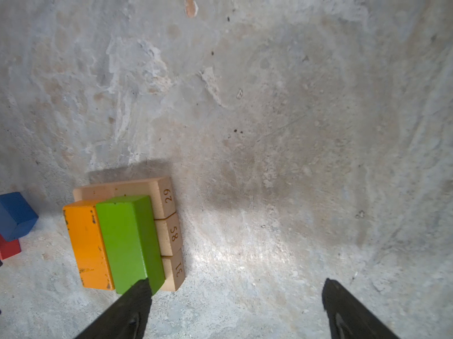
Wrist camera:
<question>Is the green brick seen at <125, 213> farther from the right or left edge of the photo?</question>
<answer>right</answer>
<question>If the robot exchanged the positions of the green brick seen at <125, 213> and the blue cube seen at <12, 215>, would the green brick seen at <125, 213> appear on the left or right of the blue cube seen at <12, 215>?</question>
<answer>left</answer>
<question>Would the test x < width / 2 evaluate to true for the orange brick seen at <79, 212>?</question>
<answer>yes</answer>
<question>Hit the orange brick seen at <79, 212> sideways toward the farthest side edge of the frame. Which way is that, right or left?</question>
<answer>right</answer>
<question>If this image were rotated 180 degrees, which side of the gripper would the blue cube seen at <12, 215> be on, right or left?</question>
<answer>right</answer>
